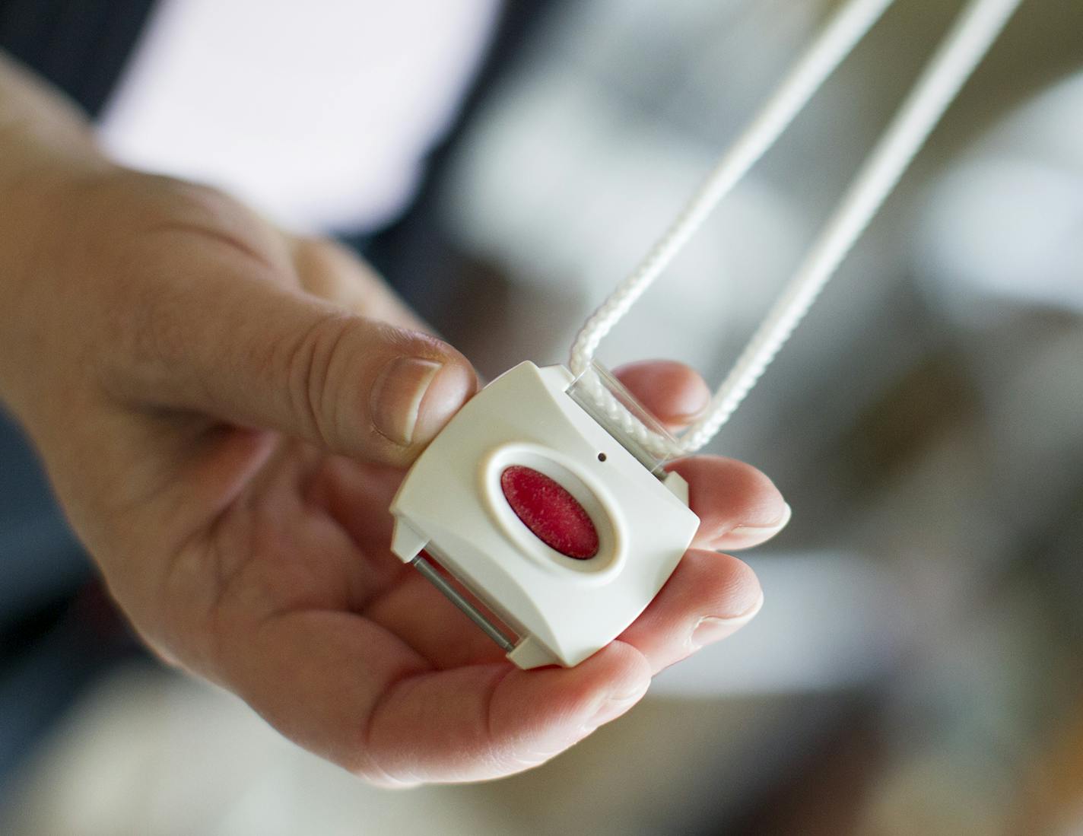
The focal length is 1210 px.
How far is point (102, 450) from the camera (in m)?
0.200
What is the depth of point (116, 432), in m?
0.199
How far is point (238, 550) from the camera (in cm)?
19.5
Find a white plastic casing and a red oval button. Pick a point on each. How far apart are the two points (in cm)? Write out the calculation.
White plastic casing: pixel (510, 549), depth ≈ 15.4 cm
Red oval button: pixel (551, 513), depth ≈ 15.9 cm
Difference across the image ≈ 0.7 cm
Depth difference = 15.9 - 15.4 = 0.5 cm
Distance = √(difference across the image² + depth difference²) = √(0.7² + 0.5²) = 0.9 cm
